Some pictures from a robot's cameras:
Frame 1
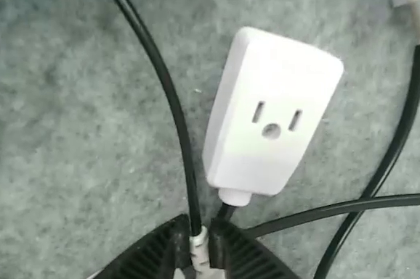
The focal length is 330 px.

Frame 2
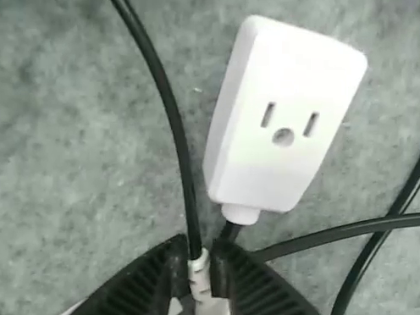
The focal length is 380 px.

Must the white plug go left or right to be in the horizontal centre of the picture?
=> left
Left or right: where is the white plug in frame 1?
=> right
